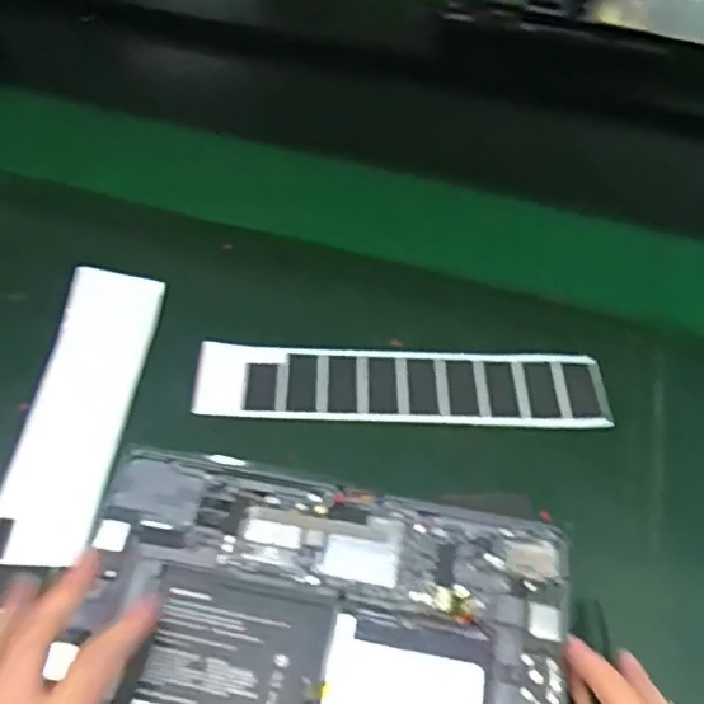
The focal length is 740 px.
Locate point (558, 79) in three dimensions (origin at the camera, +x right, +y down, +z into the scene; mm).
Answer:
(231, -305, 826)

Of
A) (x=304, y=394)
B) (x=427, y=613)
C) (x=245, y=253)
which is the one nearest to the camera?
(x=427, y=613)

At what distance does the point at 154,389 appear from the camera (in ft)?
1.59

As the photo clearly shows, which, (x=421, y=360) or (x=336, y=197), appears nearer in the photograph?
(x=421, y=360)

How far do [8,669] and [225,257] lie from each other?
336 millimetres

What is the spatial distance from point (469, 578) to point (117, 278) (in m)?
0.31

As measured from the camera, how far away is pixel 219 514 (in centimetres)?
41.4

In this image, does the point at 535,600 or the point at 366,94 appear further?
the point at 366,94

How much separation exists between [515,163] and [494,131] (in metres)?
0.04

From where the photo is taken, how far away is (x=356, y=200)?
680mm

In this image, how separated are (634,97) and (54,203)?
61.7 centimetres

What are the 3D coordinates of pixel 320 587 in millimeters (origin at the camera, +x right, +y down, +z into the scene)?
(-16, 125, 391)

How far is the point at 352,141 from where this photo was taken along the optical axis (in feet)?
2.87

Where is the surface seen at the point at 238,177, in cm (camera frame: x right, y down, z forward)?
(-10.3, -15.9, 67.0)

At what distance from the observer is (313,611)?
0.38 metres

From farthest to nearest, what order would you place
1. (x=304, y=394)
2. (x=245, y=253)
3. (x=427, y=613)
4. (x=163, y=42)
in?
(x=163, y=42) > (x=245, y=253) > (x=304, y=394) > (x=427, y=613)

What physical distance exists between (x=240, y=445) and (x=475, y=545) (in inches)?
6.20

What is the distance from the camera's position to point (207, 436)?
0.47 m

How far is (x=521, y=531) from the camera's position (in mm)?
415

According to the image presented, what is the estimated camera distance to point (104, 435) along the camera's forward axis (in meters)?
0.46

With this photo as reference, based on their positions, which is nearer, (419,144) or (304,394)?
(304,394)

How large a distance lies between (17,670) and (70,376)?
20.2 centimetres

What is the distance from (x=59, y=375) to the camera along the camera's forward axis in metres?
0.47
